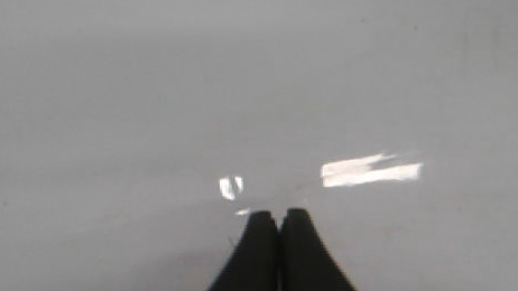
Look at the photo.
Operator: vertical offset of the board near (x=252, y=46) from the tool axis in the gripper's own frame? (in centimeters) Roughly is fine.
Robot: 3 up
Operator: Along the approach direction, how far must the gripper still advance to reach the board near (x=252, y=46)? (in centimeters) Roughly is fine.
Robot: 5
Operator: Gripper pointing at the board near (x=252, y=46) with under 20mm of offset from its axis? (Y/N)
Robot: N
